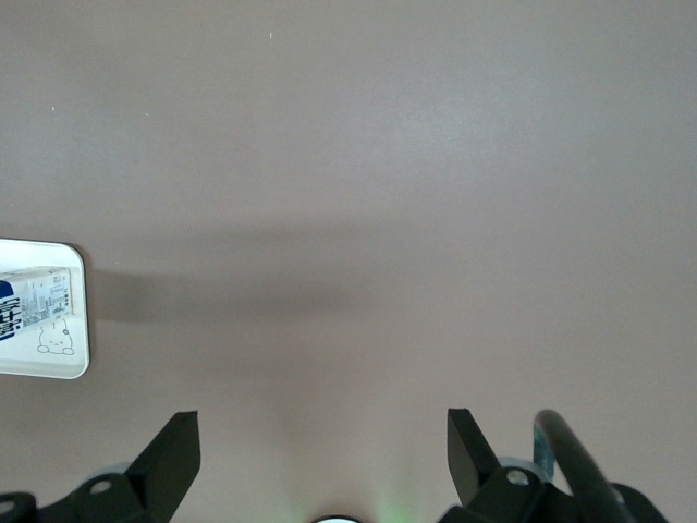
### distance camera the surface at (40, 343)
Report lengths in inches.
about 26.0 in

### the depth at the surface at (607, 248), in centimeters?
about 58.8 cm

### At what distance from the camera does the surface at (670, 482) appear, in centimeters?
about 65.8 cm

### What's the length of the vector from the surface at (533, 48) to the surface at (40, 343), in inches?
about 33.1 in

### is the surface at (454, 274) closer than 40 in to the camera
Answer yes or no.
yes

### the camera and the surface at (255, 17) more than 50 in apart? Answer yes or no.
no

